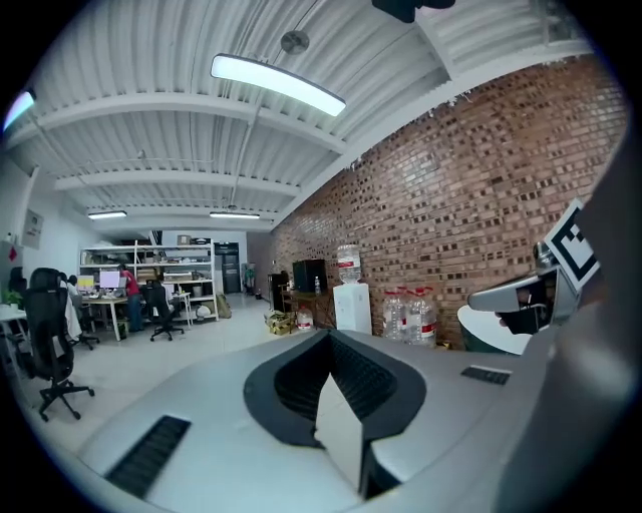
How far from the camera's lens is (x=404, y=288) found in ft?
4.533

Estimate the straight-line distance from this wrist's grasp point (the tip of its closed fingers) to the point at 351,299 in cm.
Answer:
149.6

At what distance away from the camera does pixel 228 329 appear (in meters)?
2.594

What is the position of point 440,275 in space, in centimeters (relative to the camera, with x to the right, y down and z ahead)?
(100.7, 19.7, 112.7)

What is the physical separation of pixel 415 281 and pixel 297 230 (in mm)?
2565

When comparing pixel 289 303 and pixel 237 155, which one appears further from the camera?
pixel 289 303

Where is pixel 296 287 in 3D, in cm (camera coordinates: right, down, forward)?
(-46.4, 57.7, 246.9)

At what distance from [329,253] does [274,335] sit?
66.79 inches

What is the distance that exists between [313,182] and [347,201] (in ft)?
3.489

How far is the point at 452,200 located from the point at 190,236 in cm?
470.5

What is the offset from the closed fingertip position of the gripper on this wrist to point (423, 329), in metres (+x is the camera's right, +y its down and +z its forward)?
(0.738, 0.526, 0.846)

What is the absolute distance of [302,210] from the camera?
3.083m

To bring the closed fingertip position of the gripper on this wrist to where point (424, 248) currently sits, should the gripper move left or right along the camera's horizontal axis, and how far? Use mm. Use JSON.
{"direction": "right", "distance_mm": 907}

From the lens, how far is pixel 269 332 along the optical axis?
2515 millimetres

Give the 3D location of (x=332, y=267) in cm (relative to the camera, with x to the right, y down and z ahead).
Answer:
(12.5, 22.6, 233.3)

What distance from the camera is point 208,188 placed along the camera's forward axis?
2614mm

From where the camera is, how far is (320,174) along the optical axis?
100.10 inches

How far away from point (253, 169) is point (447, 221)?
117.17 inches

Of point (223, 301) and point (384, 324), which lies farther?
point (223, 301)

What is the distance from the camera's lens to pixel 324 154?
230.8 cm

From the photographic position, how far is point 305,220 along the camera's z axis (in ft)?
9.786

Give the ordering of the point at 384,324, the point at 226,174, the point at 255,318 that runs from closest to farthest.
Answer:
the point at 384,324 < the point at 226,174 < the point at 255,318

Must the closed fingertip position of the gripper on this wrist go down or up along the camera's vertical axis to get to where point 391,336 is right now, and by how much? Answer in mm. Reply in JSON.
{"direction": "down", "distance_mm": 737}

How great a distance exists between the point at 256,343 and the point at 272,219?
12.265 ft

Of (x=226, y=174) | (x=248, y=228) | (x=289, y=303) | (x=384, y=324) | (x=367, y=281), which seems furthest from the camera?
(x=248, y=228)

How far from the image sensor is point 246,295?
6.333 m

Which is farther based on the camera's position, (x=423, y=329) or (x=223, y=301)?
(x=223, y=301)
